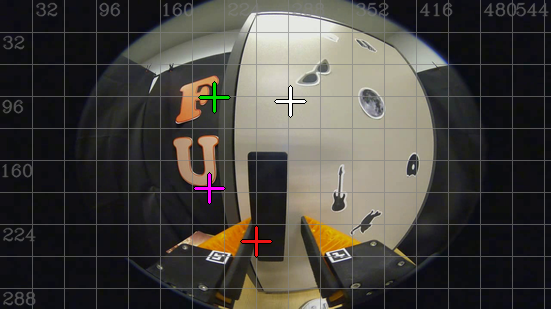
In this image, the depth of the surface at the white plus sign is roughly 12.3 cm.
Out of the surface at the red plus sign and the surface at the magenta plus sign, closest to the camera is the surface at the red plus sign.
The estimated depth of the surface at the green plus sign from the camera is 64.3 cm.
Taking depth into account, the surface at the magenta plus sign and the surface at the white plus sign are 70.5 cm apart.
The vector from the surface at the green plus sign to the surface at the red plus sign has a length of 79.5 cm.
